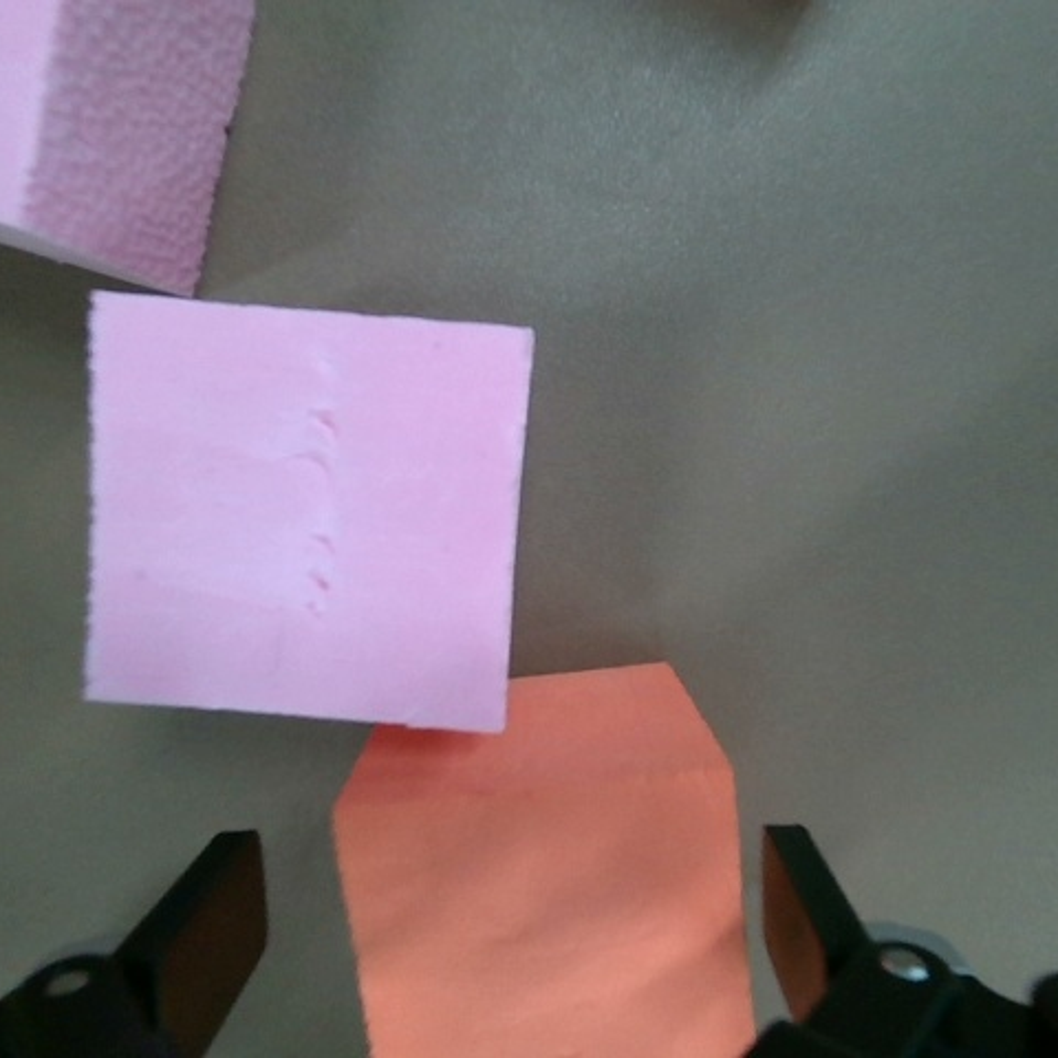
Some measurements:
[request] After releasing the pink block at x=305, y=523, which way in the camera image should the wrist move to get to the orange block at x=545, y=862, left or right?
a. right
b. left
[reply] a
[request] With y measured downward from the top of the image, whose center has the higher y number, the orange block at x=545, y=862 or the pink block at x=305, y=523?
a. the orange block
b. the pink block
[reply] a
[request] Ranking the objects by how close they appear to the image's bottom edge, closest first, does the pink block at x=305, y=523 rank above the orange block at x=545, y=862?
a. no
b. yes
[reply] a
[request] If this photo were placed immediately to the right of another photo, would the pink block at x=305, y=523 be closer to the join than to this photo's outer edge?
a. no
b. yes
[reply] b
